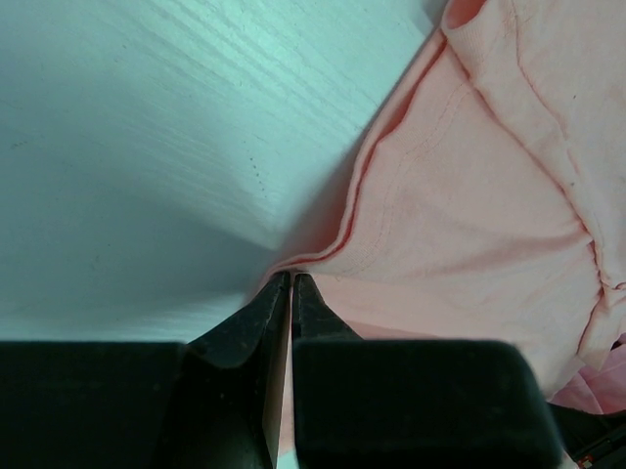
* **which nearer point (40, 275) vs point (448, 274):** point (40, 275)
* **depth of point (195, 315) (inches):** 6
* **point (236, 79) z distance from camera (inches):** 4
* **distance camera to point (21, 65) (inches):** 3
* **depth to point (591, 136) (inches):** 8
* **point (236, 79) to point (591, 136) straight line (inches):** 8
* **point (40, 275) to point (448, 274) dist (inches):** 7
